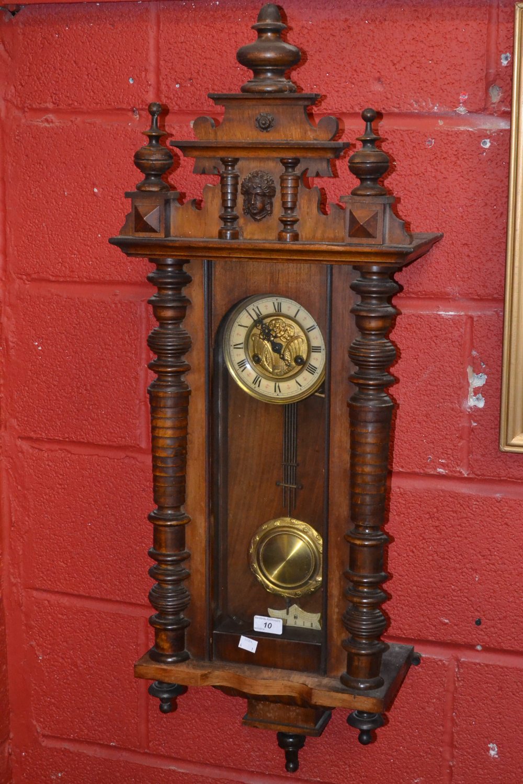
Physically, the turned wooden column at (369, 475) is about 0.56 m in length.
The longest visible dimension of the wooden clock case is 1.02 m.
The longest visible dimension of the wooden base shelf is 0.36 m.
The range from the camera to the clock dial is 2.03 m.
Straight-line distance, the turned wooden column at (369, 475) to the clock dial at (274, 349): 0.21 m.
